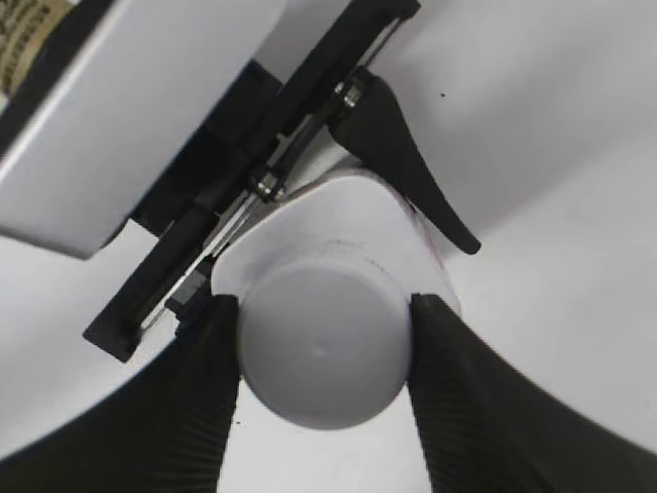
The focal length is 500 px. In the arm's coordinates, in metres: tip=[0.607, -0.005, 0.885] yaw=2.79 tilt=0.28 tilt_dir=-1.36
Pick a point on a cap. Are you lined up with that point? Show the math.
Cap: at (320, 354)
Going straight down, the gripper lands at: (325, 332)
Error right in the image ≈ 0.001 m
Error up in the image ≈ 0.003 m
Image right, in the arm's axes = (cos(yaw), sin(yaw)) = (cos(2.79), sin(2.79)) = (-0.939, 0.344)
Image up, in the arm's axes = (-sin(yaw), cos(yaw)) = (-0.344, -0.939)
Move = error right × image right + error up × image up = 0.001 × (-0.939, 0.344) + 0.003 × (-0.344, -0.939) = (-0.002, -0.002) m
Target = tip + move = (0.607, -0.005) + (-0.002, -0.002) = (0.605, -0.007) m
Distance to move = √((-0.002)² + (-0.002)²) = 0.003 m
Lined up (within 0.02 m)? 0.003 < 0.02, so yes
